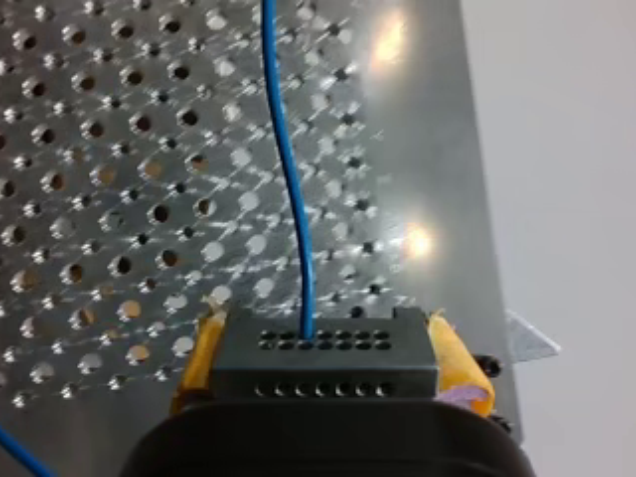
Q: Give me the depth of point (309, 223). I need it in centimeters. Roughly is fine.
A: 27 centimeters
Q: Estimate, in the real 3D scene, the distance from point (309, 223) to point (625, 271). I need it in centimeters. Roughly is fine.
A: 17 centimeters
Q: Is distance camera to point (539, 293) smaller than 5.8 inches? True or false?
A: false
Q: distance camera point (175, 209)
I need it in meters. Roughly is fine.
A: 0.26 meters
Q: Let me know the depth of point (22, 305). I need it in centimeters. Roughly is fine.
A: 25 centimeters
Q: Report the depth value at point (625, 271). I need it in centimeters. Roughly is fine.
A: 31 centimeters
